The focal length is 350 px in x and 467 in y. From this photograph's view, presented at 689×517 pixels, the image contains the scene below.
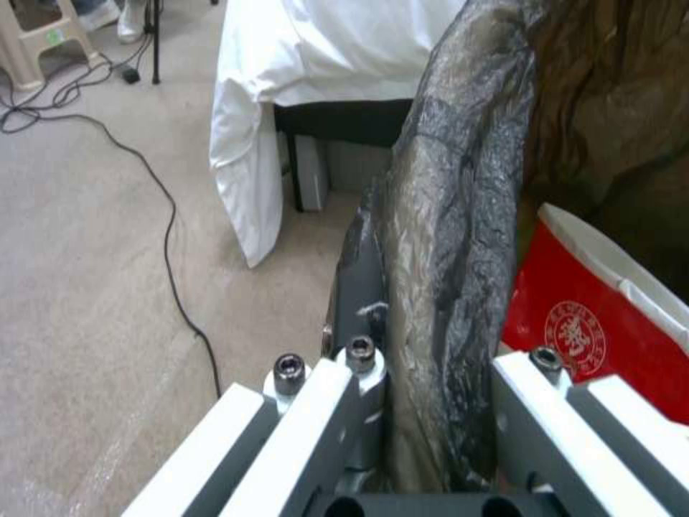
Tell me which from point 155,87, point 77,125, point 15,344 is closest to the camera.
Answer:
point 15,344

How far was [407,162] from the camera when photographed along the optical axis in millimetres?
121

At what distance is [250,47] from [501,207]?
0.562 metres

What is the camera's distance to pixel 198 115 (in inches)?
48.54

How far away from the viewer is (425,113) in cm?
12.4

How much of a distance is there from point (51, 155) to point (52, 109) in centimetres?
30.6

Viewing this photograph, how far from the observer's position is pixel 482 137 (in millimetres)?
126

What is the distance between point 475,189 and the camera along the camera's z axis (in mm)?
122

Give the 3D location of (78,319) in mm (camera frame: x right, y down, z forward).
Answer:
(-554, 89, 714)

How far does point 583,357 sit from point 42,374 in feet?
2.742

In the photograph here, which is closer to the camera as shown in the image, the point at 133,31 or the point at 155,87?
the point at 155,87

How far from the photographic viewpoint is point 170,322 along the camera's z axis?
2.303ft

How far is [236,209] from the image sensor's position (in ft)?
2.334

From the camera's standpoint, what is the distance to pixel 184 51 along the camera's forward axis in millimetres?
1628

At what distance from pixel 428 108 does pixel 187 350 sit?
0.653 m

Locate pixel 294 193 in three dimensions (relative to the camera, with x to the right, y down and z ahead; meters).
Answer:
(-0.127, -0.126, 0.860)

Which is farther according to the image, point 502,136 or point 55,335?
point 55,335

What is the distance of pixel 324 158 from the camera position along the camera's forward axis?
0.837 metres

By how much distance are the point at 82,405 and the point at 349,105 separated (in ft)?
2.058

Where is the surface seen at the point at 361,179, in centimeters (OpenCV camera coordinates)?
(3.8, -15.6, 89.0)

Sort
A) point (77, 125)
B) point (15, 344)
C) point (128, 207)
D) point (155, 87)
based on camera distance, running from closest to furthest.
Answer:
point (15, 344), point (128, 207), point (77, 125), point (155, 87)

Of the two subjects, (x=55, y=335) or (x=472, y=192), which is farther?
(x=55, y=335)

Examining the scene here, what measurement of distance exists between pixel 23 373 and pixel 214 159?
461 millimetres
